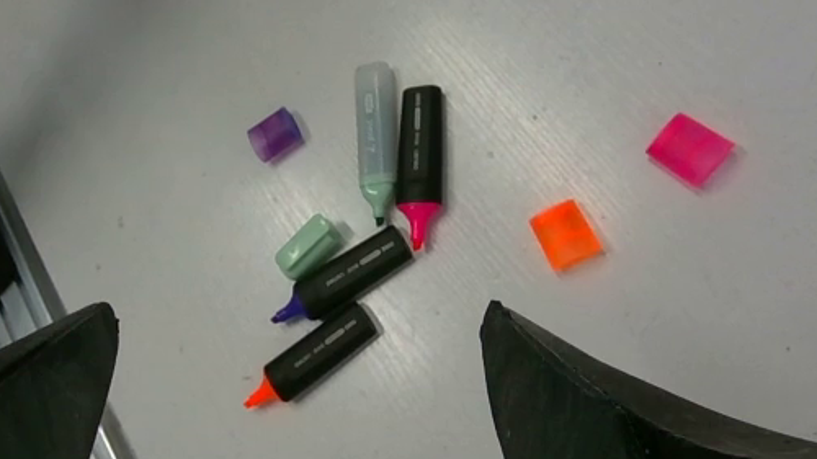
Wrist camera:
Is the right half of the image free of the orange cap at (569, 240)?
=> no
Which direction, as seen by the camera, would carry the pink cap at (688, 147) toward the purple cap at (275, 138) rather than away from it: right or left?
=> left
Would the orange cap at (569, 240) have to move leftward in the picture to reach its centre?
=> yes
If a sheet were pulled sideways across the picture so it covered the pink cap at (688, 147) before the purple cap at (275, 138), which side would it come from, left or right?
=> right
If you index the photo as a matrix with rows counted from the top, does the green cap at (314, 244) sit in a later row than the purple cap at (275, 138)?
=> yes
